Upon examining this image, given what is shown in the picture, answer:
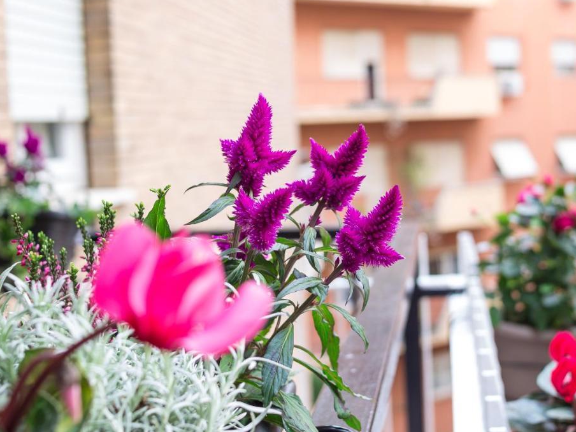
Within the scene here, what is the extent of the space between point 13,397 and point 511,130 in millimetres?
15638

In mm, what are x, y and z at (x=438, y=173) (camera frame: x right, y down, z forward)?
(2786, -787, 14488)

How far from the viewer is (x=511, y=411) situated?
1287 mm

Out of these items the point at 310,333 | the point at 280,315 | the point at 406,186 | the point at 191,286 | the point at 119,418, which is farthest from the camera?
the point at 406,186

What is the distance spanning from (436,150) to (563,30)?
13.6 feet

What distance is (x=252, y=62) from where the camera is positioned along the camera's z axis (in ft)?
22.2

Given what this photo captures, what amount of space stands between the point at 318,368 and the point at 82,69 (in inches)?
125

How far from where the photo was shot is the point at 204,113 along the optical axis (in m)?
5.24

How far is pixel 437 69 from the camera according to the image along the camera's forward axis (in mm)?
14487

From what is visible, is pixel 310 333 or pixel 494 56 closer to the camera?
pixel 310 333

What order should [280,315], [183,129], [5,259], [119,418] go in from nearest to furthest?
[119,418] → [280,315] → [5,259] → [183,129]

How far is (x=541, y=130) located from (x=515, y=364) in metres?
14.2

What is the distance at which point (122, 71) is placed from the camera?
3785 millimetres

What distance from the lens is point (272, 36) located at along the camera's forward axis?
25.7 ft

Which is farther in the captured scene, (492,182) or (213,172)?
(492,182)

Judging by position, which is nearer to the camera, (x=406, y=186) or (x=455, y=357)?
(x=455, y=357)

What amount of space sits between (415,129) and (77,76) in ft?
36.6

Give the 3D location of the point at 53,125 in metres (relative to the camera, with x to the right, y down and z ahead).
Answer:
(-1.06, -0.41, 3.51)

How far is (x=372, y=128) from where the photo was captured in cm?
1382

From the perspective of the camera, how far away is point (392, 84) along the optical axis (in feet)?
45.5

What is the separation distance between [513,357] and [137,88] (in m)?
2.47

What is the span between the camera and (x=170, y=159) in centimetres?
456

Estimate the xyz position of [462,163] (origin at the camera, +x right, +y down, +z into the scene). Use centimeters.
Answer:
(328, -99, 1463)
